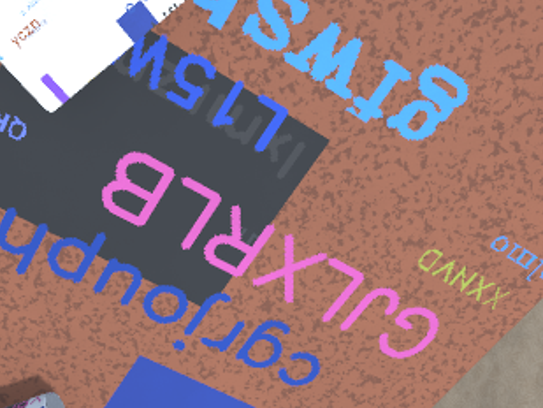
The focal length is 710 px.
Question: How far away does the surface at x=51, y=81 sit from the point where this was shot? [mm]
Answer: About 241 millimeters.

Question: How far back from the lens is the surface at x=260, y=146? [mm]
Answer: It's 270 millimeters away.

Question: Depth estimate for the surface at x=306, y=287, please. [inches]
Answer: It's roughly 12 inches from the lens.

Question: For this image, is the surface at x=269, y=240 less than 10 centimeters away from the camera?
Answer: no

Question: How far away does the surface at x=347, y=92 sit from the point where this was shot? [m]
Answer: Its depth is about 0.26 meters.

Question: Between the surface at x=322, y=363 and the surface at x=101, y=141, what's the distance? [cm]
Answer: Somewhere around 14 centimeters.

